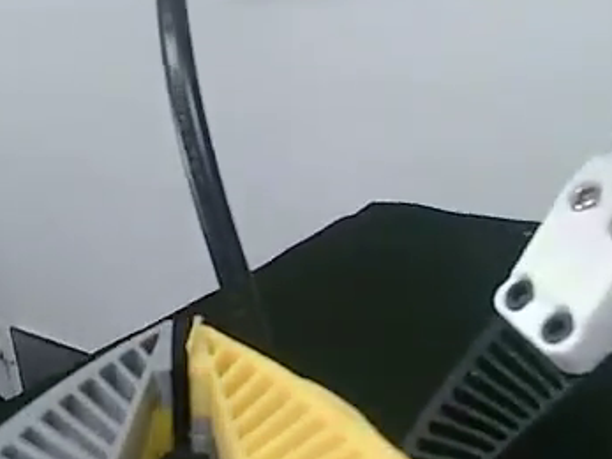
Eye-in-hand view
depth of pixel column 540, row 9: 0.647 metres
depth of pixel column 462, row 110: 0.713 metres
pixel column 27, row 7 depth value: 0.944 metres
